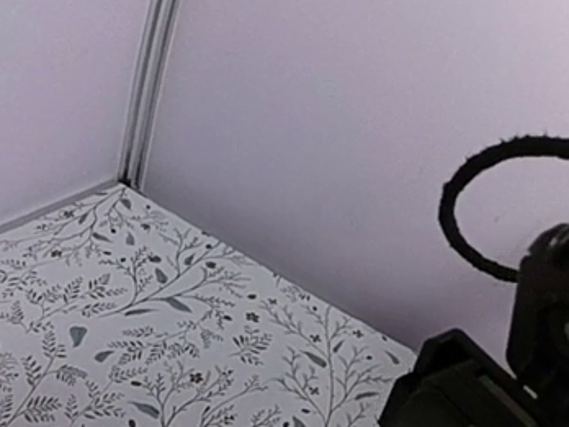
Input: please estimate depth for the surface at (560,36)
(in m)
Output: Looks like 0.543 meters.
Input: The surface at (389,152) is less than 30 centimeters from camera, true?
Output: No
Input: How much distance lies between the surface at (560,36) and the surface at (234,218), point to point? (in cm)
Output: I get 51.6 centimeters.
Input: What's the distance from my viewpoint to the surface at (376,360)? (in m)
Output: Maybe 0.649 meters.
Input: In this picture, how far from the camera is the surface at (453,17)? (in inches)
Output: About 23.5 inches from the camera.
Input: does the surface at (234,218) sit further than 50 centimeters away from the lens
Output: Yes
